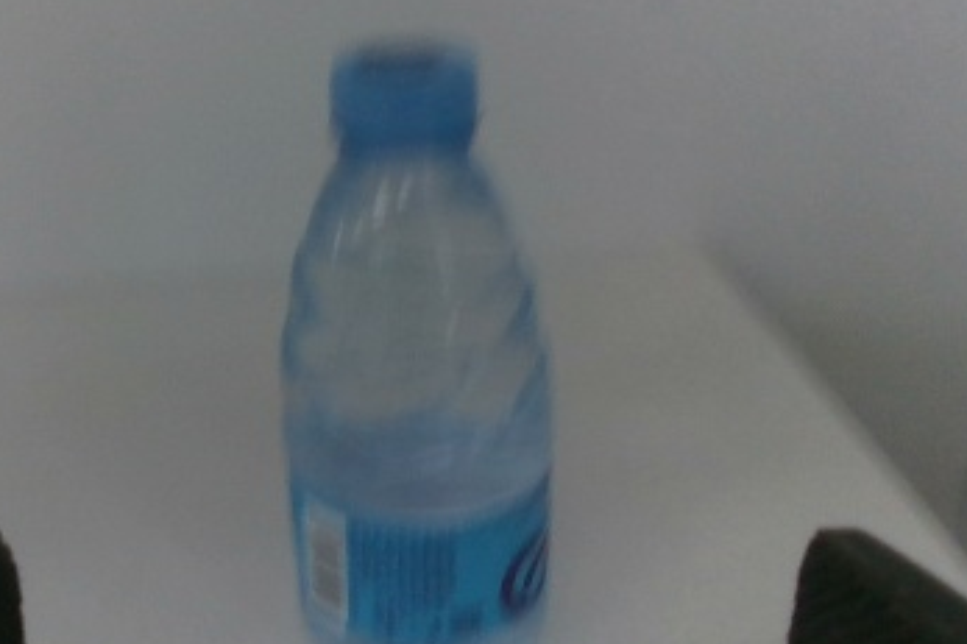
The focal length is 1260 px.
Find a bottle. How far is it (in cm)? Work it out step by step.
Position in the image: (388, 542)
Opposite edges: (281, 376), (546, 362)
Span in pixels = √((546 − 281)² + (376 − 362)²) = 265 px
Real span ≈ 6.4 cm
Distance = focal length × real span / span in pixels = 1260 × 6.4 / 265 = 30.4 cm
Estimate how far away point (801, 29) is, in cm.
52.1
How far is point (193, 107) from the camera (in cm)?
51.7
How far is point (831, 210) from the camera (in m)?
0.562
